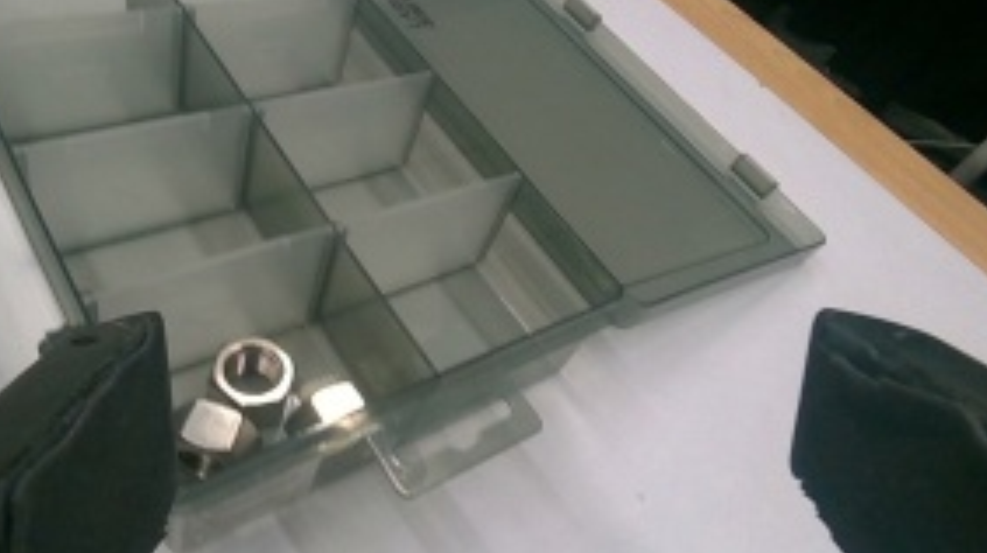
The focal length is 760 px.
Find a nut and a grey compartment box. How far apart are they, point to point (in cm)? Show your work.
Nut: pixel (253, 365), depth ~ 20.2 cm
Grey compartment box: pixel (348, 152), depth ~ 25.2 cm
Gap across the image ~ 7.0 cm
Depth gap = 25.2 - 20.2 = 5.0 cm
Distance = sqrt(gap across the image**2 + depth gap**2) = sqrt(7.0**2 + 5.0**2) = 8.6 cm
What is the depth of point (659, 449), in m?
0.232
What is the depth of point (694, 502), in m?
0.224
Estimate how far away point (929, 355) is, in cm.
7.9
